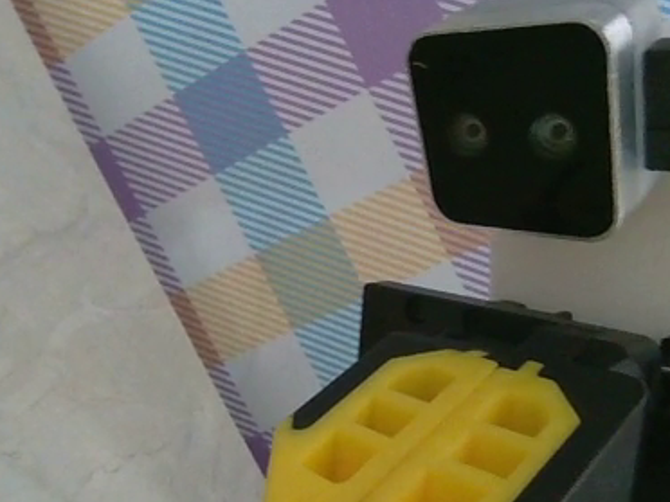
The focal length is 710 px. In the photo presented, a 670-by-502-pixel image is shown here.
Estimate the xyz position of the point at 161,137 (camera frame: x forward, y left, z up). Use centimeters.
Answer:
(72.2, 17.6, 11.4)

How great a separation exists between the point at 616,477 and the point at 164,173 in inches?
26.20

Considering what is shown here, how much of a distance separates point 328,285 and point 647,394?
59.6 centimetres

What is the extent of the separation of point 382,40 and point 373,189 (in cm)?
13.5

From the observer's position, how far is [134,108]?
2.374 ft

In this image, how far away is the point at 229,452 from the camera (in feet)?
2.15

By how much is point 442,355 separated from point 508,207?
3.3 centimetres

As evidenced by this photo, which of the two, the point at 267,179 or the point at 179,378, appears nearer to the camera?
the point at 179,378

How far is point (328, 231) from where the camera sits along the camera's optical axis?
0.70m

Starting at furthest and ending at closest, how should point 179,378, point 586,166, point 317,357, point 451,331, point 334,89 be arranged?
point 317,357 → point 334,89 → point 179,378 → point 451,331 → point 586,166

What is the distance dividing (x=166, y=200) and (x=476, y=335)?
62.1 cm

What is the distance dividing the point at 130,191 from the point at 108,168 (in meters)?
0.03

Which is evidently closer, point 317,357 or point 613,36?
point 613,36

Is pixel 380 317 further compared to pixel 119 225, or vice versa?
pixel 119 225

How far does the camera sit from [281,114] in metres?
0.69

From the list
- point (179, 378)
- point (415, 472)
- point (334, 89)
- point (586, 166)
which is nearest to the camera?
point (415, 472)

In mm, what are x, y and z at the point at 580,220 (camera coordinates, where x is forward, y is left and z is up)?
(137, -47, 6)

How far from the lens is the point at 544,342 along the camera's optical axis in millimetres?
134

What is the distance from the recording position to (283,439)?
119 mm

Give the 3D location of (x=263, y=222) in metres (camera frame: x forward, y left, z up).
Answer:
(0.713, 0.071, 0.028)

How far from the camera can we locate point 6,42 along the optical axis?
62.7 cm

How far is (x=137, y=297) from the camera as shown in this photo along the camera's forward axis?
25.00 inches

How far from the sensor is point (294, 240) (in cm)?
70.9
